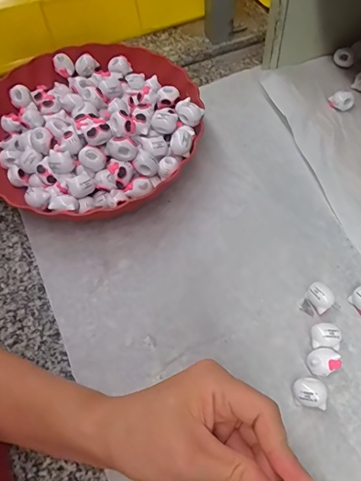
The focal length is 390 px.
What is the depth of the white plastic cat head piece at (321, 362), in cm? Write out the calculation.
Edges: (305, 362), (341, 362)
Real size ≈ 3.0 cm
Apparent size = 341 - 305 = 36 px
Depth = focal length · real size / apparent size = 390 · 3.0 / 36 = 32.5 cm
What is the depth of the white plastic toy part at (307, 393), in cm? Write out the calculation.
Edges: (292, 393), (327, 393)
Real size ≈ 2.8 cm
Apparent size = 327 - 292 = 35 px
Depth = focal length · real size / apparent size = 390 · 2.8 / 35 = 31.2 cm
